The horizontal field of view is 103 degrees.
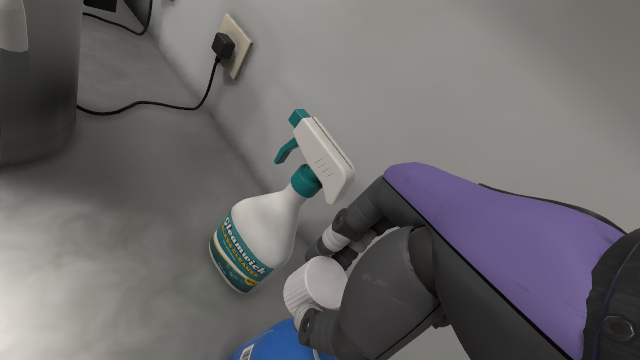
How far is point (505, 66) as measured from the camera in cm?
27.9

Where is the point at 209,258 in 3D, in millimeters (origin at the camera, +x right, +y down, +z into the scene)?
(-166, 118, 384)

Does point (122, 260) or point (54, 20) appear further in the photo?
point (122, 260)

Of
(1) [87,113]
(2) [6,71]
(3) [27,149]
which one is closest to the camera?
(2) [6,71]

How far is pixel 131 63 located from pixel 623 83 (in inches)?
29.91

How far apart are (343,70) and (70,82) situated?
34.8cm

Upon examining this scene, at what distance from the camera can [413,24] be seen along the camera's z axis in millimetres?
317

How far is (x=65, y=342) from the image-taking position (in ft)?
0.829

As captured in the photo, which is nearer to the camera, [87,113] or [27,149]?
[27,149]

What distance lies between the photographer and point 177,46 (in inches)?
23.16

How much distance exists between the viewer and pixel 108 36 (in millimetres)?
548

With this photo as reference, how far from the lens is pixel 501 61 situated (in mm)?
279

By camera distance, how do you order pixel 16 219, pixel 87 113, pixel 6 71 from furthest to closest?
pixel 87 113, pixel 16 219, pixel 6 71

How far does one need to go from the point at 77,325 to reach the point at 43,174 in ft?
0.656

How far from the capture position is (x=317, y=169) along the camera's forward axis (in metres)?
0.252

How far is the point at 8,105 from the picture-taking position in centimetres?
26.2

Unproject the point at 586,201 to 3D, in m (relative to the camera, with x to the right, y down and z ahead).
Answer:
(0.282, 0.023, 0.269)

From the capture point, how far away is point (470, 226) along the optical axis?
2.51 inches

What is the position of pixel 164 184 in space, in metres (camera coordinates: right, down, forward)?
(-0.253, 0.007, 0.415)

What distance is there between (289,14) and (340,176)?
32.0cm

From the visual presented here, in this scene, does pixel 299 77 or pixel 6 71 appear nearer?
pixel 6 71

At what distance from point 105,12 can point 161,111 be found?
323 mm

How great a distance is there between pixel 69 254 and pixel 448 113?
483 millimetres
